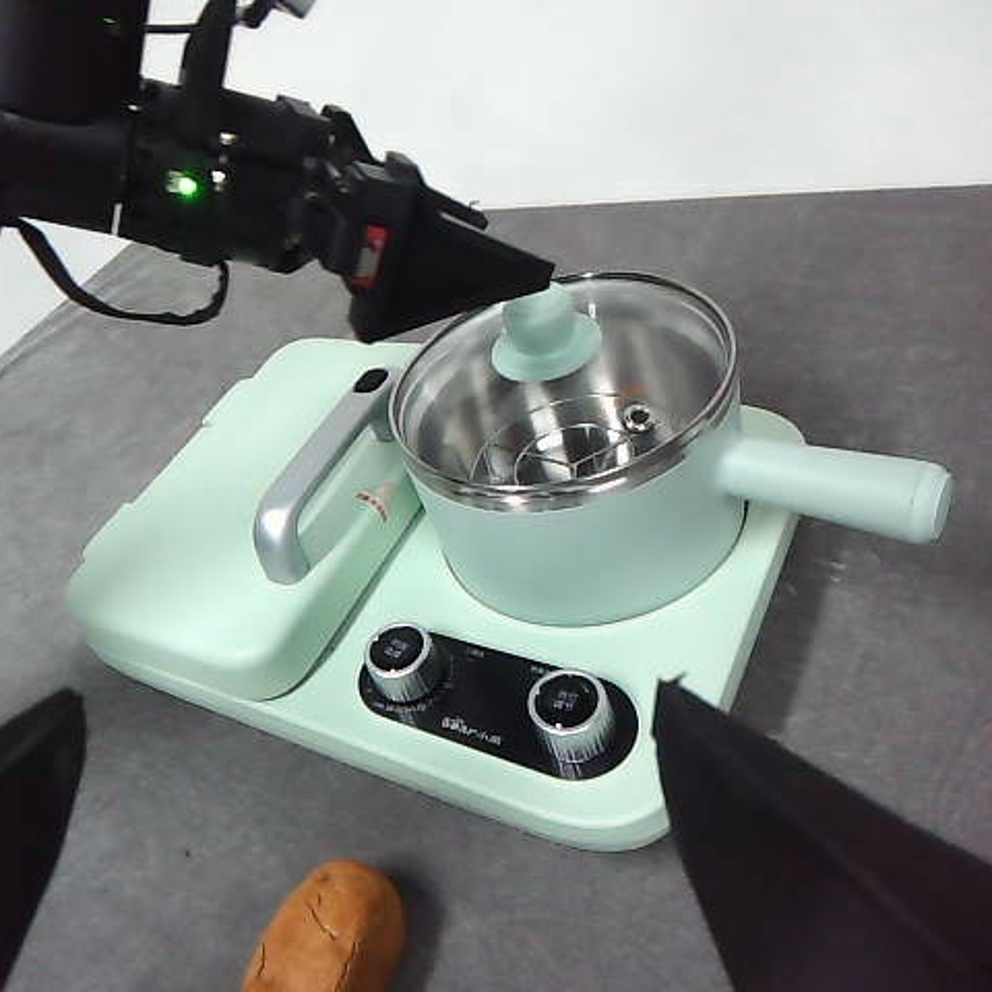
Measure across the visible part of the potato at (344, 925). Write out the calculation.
True size ≈ 5.9 cm
Endpoints: (267, 925), (406, 925)
Apparent size = 406 - 267 = 139 px
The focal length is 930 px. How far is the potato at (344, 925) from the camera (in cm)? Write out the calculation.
Depth = focal length · true size / apparent size = 930 · 5.9 / 139 = 39.5 cm
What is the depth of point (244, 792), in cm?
49.8
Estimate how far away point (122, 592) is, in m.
0.51
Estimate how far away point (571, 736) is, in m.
0.38
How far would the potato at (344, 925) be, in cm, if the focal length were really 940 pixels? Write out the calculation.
Depth = focal length · true size / apparent size = 940 · 5.9 / 139 = 39.9 cm
